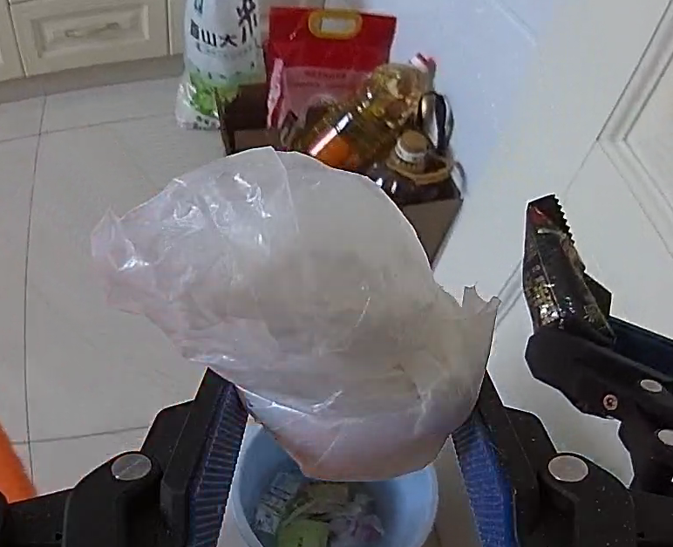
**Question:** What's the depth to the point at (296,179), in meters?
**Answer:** 0.095

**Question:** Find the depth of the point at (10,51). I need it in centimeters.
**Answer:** 113.4

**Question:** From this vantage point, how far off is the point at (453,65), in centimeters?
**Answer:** 79.4

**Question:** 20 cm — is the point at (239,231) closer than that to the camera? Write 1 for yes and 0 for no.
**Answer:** 1

